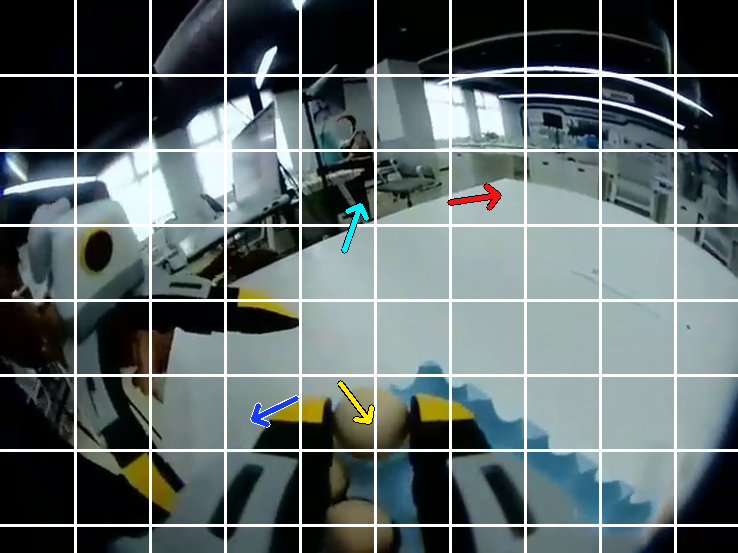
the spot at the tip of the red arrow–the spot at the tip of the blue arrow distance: 796 mm
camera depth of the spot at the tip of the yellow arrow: 97 mm
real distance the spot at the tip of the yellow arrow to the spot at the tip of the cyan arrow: 2376 mm
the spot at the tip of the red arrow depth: 643 mm
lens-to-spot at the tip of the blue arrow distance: 185 mm
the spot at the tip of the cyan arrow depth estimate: 2313 mm
